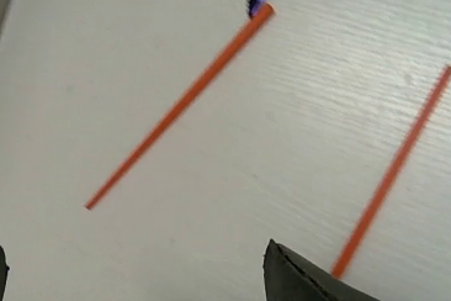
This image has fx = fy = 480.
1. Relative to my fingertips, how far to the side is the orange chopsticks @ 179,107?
Right: 0.9 inches
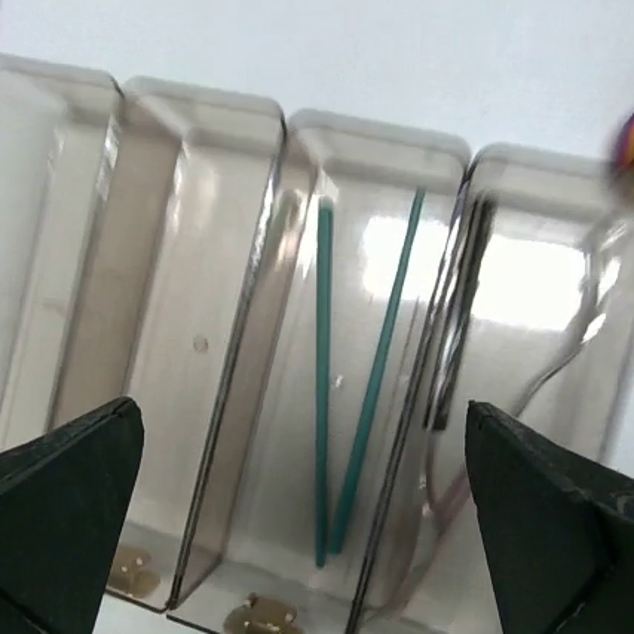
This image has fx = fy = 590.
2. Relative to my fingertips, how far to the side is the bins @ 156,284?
Left: 3.4 inches
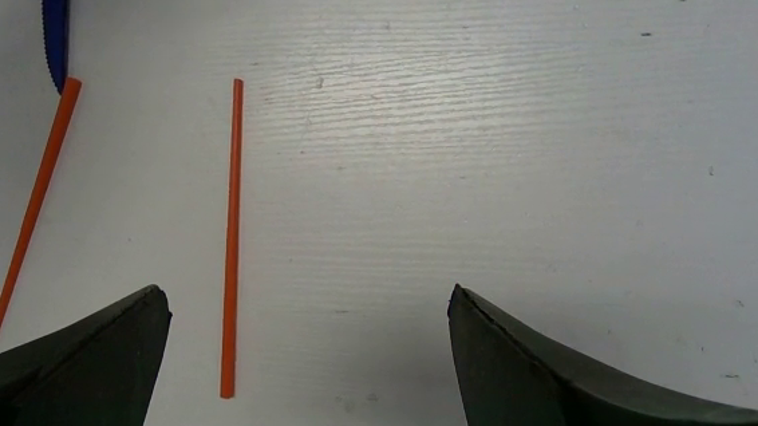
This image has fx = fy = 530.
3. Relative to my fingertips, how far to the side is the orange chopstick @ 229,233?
Left: 2.1 inches
